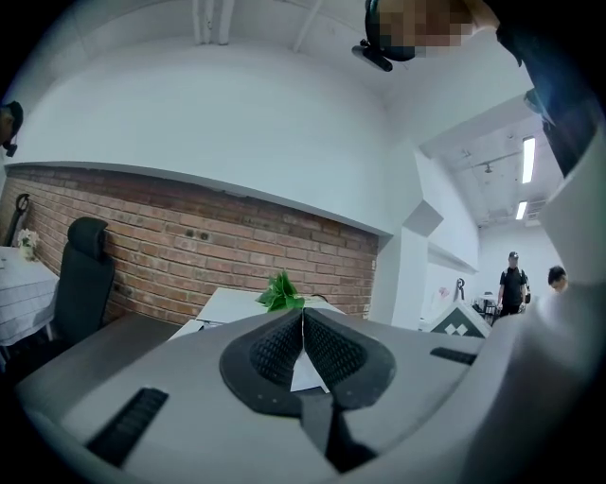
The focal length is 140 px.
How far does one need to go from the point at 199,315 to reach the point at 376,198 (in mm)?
999

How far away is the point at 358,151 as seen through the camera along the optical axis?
0.817 metres

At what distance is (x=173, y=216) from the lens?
525 mm

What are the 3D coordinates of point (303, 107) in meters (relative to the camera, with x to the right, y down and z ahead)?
(0.006, -0.824, 0.693)

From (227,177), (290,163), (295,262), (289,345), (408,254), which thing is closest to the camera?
(289,345)

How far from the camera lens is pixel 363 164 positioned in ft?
2.688

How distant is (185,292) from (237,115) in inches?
34.83

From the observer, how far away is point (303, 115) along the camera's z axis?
684 millimetres

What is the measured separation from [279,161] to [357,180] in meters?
0.465

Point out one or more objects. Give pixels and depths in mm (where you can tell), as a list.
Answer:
- brick wall (190,247): 549 mm
- green plant (281,292): 387 mm
- black chair (86,275)

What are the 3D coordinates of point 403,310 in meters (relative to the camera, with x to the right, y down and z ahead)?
(0.674, 0.472, 0.776)

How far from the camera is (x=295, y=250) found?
74.6cm

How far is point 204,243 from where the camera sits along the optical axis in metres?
0.575

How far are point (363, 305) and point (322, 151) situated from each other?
1.010 metres

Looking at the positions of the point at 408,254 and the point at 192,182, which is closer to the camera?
the point at 192,182

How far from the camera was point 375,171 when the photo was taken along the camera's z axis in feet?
2.827

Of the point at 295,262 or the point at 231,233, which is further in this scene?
the point at 295,262

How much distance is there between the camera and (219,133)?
0.504m
